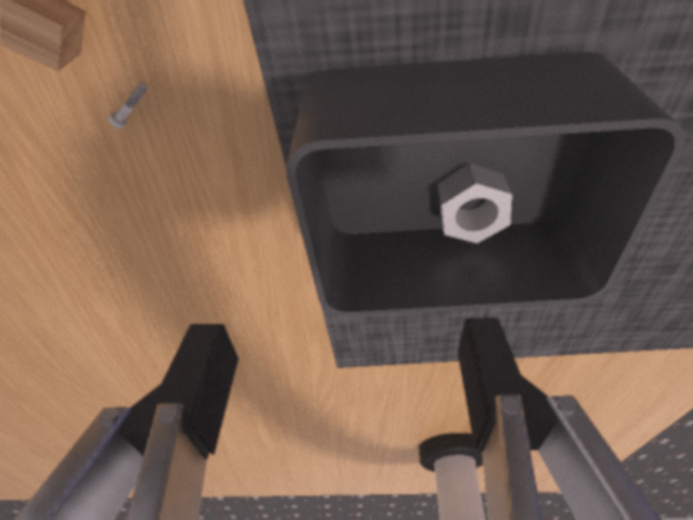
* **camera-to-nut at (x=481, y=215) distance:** 24.8 centimetres
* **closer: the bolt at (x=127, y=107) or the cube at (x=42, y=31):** the cube
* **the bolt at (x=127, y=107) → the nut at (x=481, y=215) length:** 19.9 centimetres
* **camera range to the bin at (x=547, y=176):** 23.7 centimetres
